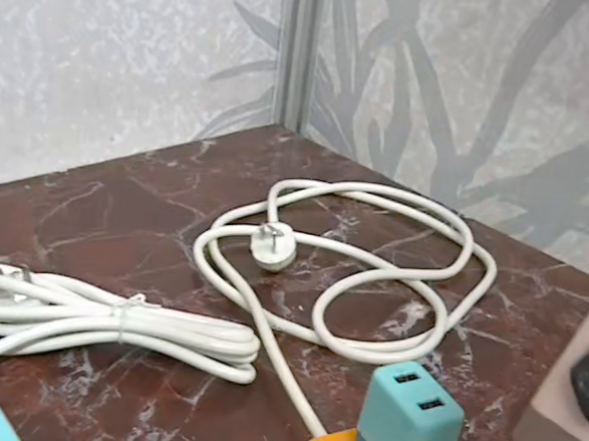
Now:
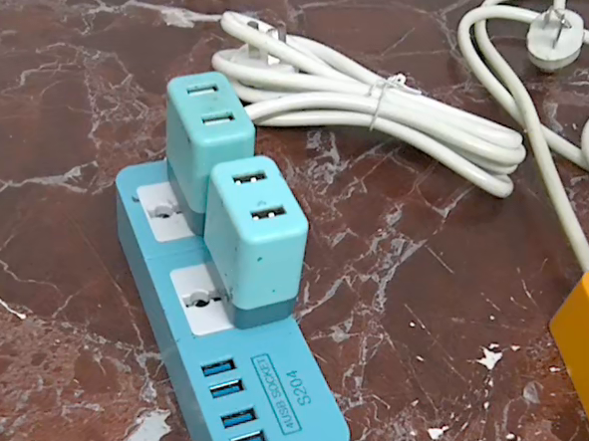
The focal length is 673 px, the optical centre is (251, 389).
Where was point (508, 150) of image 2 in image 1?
[240, 344]
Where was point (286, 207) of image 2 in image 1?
out of view
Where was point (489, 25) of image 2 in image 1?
[220, 241]
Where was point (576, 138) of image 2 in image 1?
[305, 318]
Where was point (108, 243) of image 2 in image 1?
out of view
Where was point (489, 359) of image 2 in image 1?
out of view
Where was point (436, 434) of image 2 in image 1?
out of view
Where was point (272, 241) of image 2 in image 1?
out of view
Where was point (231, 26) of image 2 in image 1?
out of view
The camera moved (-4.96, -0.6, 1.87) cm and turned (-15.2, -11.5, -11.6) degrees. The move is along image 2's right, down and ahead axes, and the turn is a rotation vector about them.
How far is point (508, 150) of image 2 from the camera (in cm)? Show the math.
Same point in image 1: (240, 344)
Lens distortion: small, but non-square pixels can throw off triangulation
Depth: about 35.0 cm
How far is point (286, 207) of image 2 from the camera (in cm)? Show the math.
Same point in image 1: out of view, so can't triangulate
Depth: about 23.6 cm
